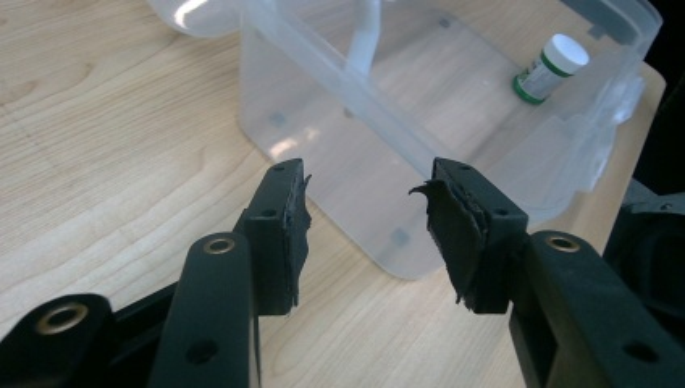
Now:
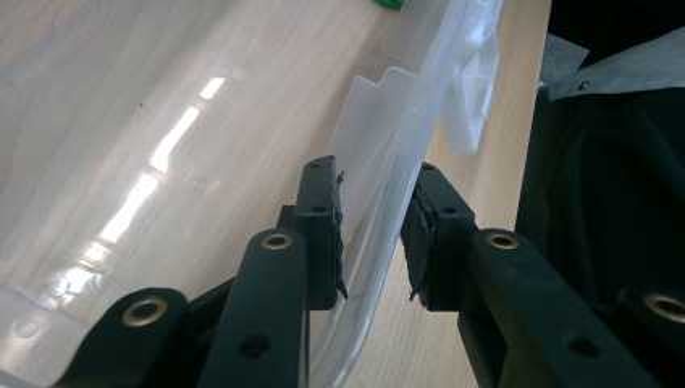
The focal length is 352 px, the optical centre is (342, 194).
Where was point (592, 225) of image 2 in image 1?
[658, 295]
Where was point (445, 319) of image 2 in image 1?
hidden
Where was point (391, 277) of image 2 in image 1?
hidden
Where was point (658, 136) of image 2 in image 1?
out of view
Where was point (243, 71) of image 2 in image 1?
[428, 111]
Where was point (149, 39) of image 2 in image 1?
[377, 76]
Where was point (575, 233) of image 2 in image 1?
[643, 297]
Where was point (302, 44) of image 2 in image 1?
[466, 107]
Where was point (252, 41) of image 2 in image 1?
[436, 96]
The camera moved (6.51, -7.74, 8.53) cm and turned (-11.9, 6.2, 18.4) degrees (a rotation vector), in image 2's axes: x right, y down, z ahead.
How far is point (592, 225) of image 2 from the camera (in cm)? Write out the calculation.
In image 1: (658, 295)
Lens distortion: small
Without the rotation = (658, 295) rotated by (11.9, -6.2, -18.4) degrees = (596, 127)
Parallax in y = 127 - 225 = -98 px
Pixels from centre = 127 - 194 = -67 px
Depth = (focal length * move down - pixels from centre * move ahead) / parallax = (352 * (-7.74) - (-67) * 8.53) / (-98) = (-2724.48 - (-571.51)) / (-98) = -2152.97 / (-98) = 22.0 cm
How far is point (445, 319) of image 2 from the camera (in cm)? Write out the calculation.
In image 1: hidden, so can't triangulate
Depth by eye: about 17.6 cm
